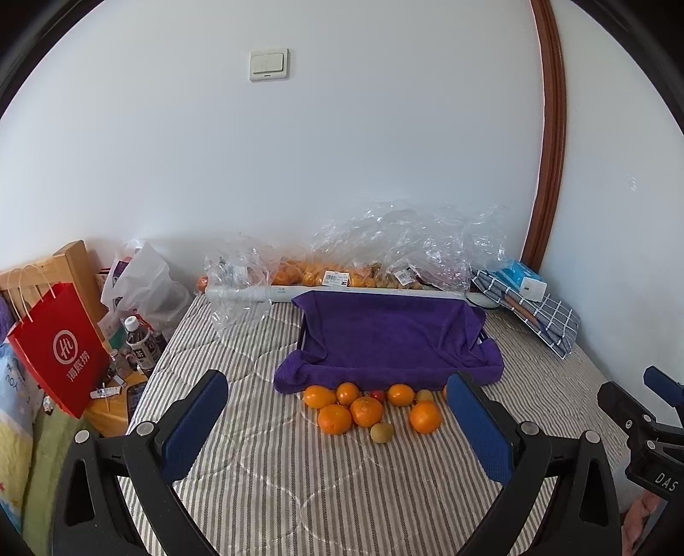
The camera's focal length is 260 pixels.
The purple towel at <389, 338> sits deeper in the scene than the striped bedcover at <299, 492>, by 9.1 inches.
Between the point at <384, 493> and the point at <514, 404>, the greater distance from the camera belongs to the point at <514, 404>.
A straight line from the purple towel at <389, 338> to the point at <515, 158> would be 25.0 inches long.
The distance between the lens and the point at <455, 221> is 20.4 inches.
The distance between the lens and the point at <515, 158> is 21.7 inches.
